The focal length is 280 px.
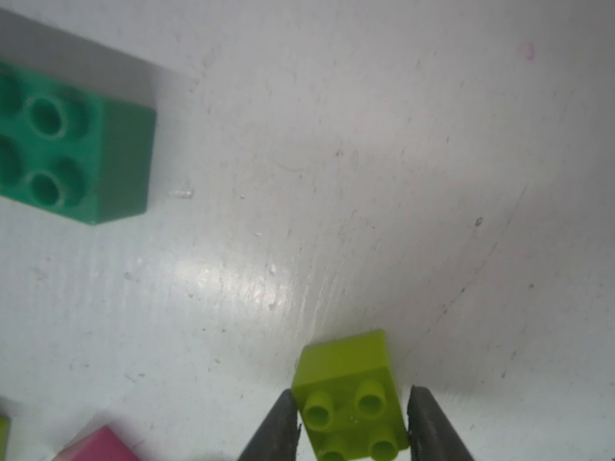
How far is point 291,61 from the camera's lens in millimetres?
81

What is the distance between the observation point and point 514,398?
0.097 m

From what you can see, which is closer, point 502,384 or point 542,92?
point 542,92

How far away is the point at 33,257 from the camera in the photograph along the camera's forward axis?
0.104 metres

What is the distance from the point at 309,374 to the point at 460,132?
0.276 feet

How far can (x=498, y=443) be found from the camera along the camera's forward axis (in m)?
0.102

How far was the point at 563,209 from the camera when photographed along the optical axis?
8.2cm

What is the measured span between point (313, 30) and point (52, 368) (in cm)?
14.6

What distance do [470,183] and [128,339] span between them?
0.426ft

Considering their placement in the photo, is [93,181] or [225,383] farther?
[225,383]

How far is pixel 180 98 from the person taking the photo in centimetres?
8.7

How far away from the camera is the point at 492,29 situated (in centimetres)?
7.4

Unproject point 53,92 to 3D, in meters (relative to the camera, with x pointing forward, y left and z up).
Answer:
(0.077, 0.064, 0.032)

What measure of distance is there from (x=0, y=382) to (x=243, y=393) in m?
0.096

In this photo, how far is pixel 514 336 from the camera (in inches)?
3.63

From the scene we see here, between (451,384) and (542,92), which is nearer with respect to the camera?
(542,92)

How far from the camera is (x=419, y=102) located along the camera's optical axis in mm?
80

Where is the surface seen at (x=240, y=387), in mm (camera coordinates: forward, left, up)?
(109, 25, -57)

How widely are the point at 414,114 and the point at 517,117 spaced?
30mm

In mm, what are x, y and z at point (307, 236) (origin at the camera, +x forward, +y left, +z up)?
(93, 0, -2)

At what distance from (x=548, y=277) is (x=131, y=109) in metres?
0.137
